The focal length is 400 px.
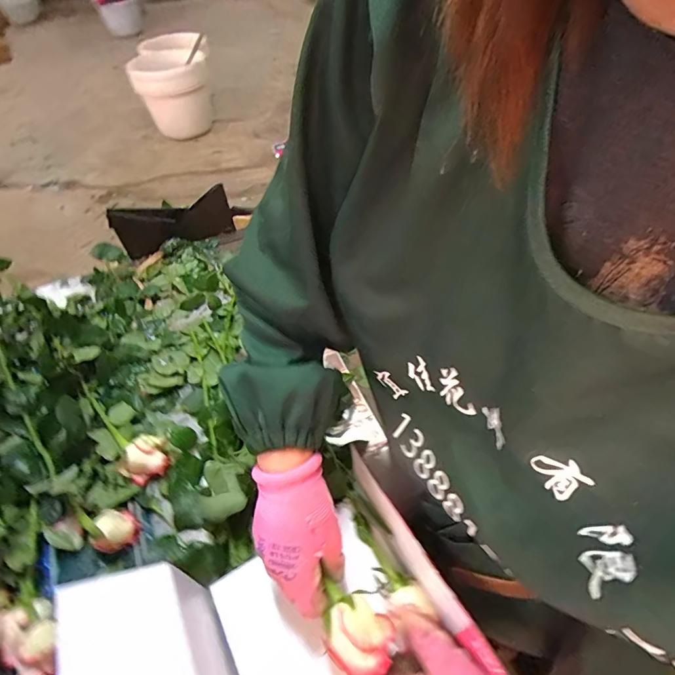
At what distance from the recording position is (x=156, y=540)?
51.5 centimetres

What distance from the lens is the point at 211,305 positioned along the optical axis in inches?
31.14

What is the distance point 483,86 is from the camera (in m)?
0.16

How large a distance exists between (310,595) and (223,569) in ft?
0.73

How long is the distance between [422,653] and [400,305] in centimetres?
27.8

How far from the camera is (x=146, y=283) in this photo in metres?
0.86

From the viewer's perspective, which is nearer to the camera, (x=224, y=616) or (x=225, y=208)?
(x=224, y=616)

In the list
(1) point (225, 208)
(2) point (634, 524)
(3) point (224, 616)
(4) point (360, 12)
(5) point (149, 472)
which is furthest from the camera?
(1) point (225, 208)

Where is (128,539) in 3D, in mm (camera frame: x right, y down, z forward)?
(-265, 256, 512)

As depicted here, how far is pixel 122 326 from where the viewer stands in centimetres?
76.2

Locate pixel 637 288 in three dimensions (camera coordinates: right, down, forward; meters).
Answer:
(0.112, -0.018, 0.150)

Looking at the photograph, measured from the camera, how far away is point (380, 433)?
0.61m

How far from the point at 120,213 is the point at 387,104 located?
81.7 cm

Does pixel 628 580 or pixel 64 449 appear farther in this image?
pixel 64 449

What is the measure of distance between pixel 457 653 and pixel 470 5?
0.40 m

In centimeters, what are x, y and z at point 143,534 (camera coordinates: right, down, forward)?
(-25.1, 25.5, 52.1)

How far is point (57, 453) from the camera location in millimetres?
599

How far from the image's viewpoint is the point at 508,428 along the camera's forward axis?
221 mm

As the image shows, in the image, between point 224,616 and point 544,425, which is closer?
point 544,425

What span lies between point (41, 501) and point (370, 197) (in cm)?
59.4

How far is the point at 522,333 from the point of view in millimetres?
179

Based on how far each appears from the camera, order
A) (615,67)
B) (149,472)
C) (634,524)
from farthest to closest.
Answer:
(149,472), (634,524), (615,67)

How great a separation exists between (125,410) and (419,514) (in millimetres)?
493
